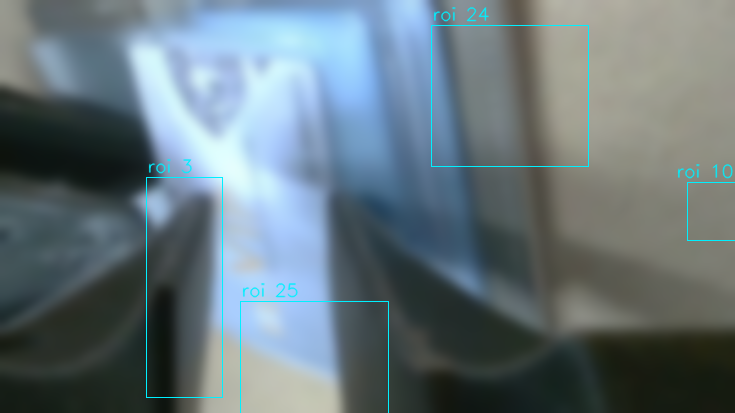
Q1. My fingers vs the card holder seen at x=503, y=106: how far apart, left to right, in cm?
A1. Right 4.1 cm.

